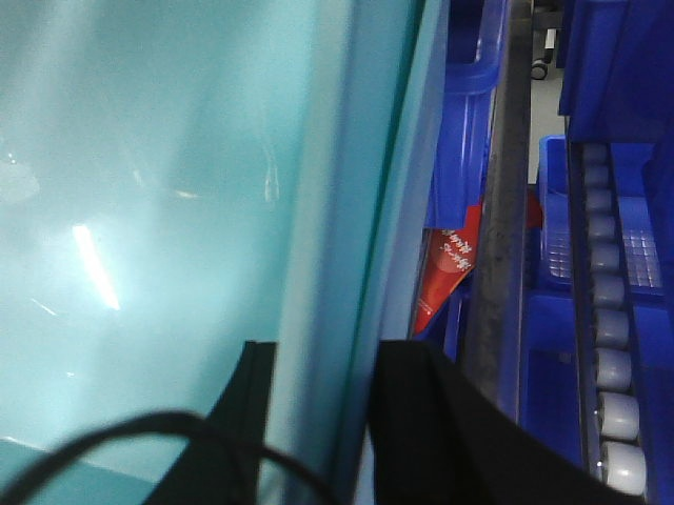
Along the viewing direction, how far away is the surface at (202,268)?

around 0.207 m

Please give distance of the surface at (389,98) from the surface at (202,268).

around 0.122 m

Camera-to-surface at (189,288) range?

around 0.208 m

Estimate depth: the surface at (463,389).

around 0.090 m

